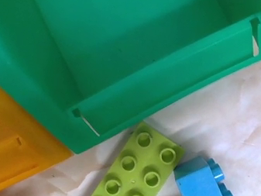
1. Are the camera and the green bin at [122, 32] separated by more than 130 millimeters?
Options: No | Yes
Yes
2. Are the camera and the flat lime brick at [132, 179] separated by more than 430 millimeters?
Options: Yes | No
No
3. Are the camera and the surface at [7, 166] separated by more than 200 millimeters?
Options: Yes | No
No
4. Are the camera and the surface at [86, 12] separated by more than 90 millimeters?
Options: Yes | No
Yes
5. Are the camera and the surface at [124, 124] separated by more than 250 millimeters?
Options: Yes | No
No
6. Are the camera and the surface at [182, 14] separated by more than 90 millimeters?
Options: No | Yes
Yes
